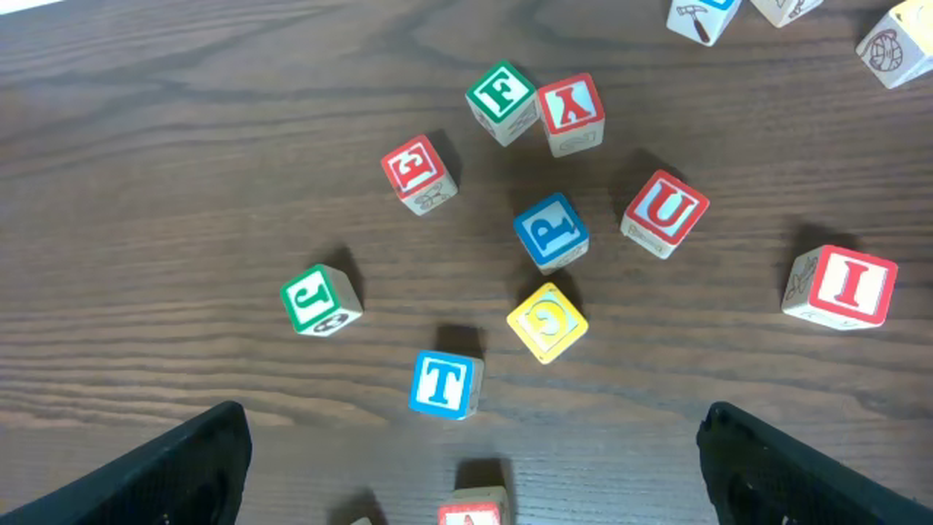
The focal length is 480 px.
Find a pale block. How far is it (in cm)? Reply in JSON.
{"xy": [318, 296], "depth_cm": 26.3}
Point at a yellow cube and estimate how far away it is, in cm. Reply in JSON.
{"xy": [548, 323], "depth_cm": 23.3}
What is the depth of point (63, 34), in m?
0.396
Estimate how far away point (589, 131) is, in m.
0.258
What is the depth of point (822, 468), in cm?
6.6
